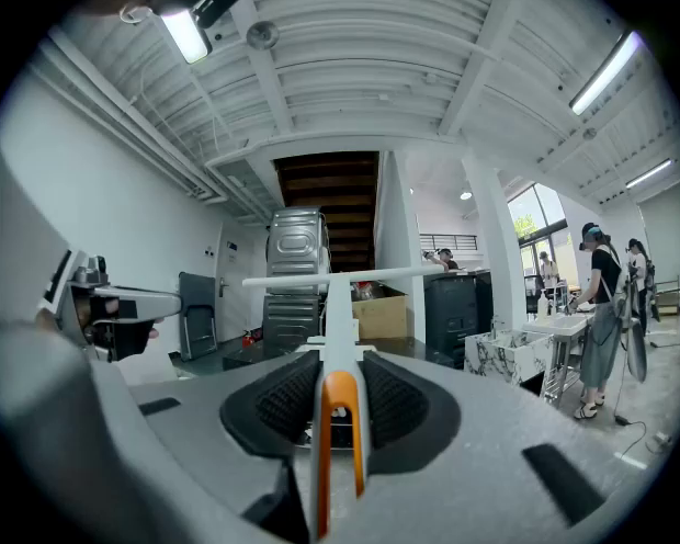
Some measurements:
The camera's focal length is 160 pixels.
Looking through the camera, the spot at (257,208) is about 2.6 meters away.
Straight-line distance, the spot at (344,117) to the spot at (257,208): 2.0 meters.
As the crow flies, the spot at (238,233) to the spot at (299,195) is 1.8 meters.
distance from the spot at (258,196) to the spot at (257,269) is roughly 1.6 meters
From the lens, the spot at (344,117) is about 1.3 meters away.
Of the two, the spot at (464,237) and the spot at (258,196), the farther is the spot at (464,237).
